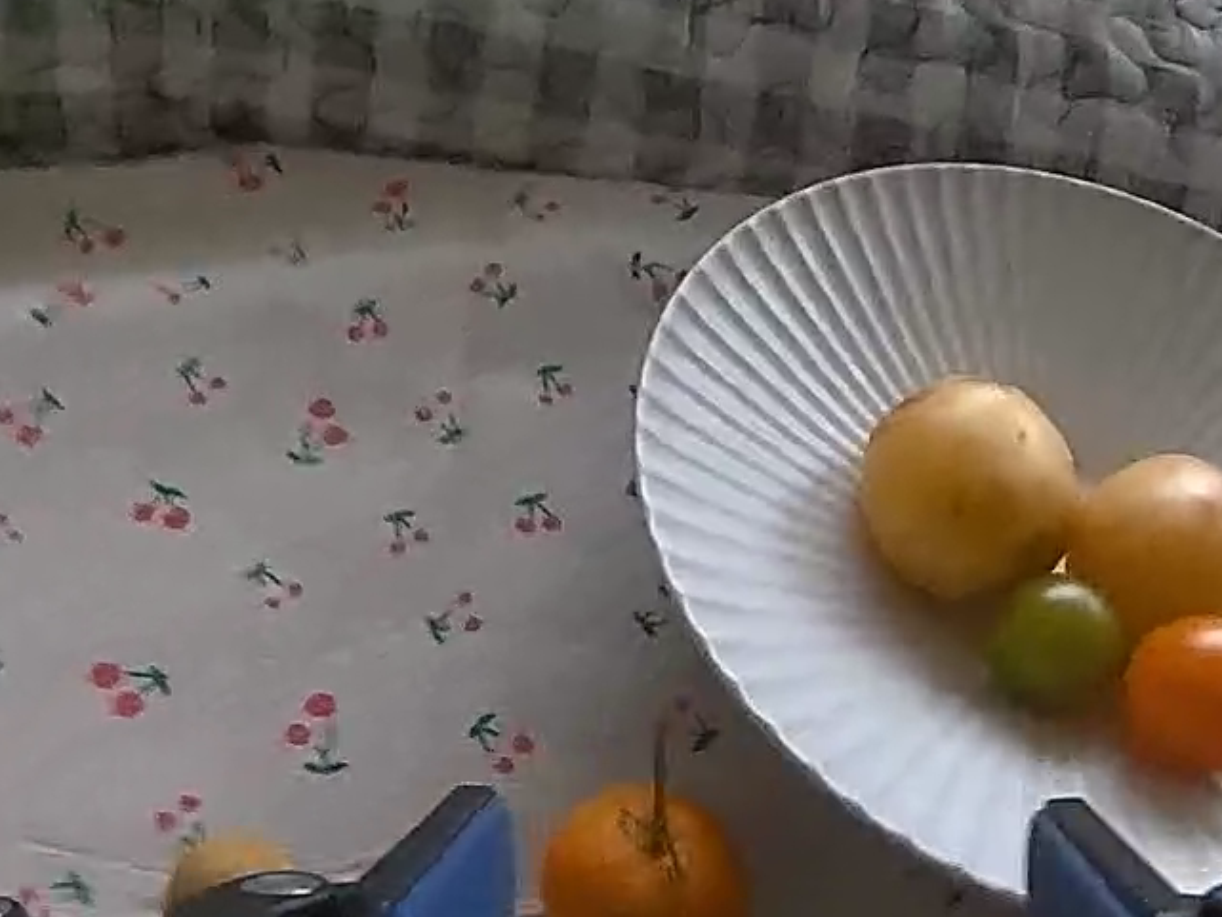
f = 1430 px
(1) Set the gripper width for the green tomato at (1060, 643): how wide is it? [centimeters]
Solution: 2.8 centimeters
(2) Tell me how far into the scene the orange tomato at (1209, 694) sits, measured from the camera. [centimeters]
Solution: 27.7 centimeters
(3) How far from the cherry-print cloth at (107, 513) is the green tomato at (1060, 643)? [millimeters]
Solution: 210 millimeters
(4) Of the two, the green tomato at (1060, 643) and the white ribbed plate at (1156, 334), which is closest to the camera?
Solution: the green tomato
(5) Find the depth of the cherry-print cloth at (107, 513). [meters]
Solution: 0.294 meters
